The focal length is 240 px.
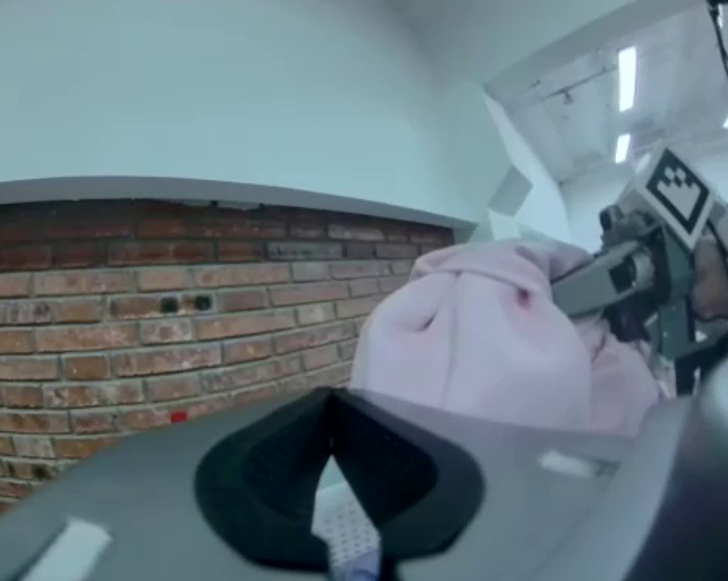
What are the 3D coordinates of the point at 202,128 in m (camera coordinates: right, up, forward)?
(-0.304, 0.317, 0.336)

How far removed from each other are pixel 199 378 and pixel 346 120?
0.759 meters

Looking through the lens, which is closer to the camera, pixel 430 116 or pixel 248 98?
pixel 248 98

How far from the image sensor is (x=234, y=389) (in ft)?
1.560

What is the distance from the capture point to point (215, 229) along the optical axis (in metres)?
0.475

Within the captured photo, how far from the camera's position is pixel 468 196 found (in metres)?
1.003

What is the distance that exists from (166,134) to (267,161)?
209 mm

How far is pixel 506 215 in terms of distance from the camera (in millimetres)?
1148

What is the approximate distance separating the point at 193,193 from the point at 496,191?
1.113 meters

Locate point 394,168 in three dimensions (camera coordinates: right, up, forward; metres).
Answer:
(0.101, 0.374, 0.683)

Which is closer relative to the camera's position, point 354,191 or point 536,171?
point 354,191

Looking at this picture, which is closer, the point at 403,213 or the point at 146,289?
the point at 146,289

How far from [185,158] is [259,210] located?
237mm

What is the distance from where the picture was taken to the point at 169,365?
1.283 ft

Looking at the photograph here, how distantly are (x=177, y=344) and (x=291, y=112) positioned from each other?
599mm

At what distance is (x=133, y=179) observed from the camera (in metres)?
0.270

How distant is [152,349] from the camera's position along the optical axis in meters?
0.371

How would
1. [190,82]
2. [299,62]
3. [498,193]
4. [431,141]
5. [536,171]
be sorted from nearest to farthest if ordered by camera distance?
[190,82] → [299,62] → [431,141] → [498,193] → [536,171]

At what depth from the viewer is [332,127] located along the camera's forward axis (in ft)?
1.778

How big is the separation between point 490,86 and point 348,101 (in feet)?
3.016

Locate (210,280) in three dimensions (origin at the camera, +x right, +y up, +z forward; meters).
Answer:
(-0.341, 0.020, 0.463)

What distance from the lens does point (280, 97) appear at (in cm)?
44.6

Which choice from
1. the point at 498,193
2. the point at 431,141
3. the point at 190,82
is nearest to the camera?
the point at 190,82
